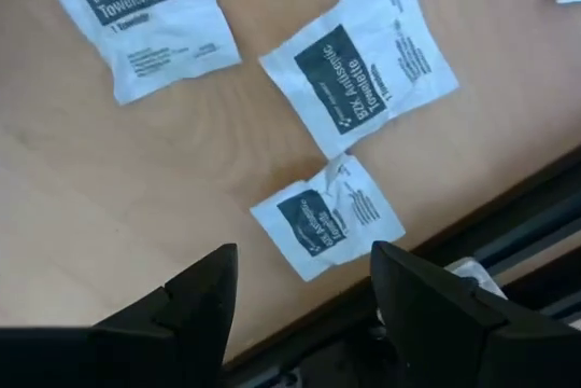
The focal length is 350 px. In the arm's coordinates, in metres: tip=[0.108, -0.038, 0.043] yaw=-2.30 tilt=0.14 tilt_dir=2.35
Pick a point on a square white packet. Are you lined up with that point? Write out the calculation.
Square white packet: pixel (324, 219)
Spot straight below the gripper: (296, 188)
Offset right in the image: about 0.014 m
Offset up in the image: about -0.016 m
Image right, in the arm's axes = (cos(yaw), sin(yaw)) = (cos(-2.30), sin(-2.30)) = (-0.666, -0.746)
Image up, in the arm's axes = (-sin(yaw), cos(yaw)) = (0.746, -0.666)
Move = offset right * image right + offset up * image up = 0.014 * (-0.666, -0.746) + (-0.016) * (0.746, -0.666) = (-0.021, 0.000) m
Goal = tip + move = (0.108, -0.038) + (-0.021, 0.000) = (0.087, -0.038) m
Length of the move = sqrt((-0.021)^2 + 0.000^2) = 0.021 m
Lined up (within 0.02 m)? 0.021 >= 0.02, so no
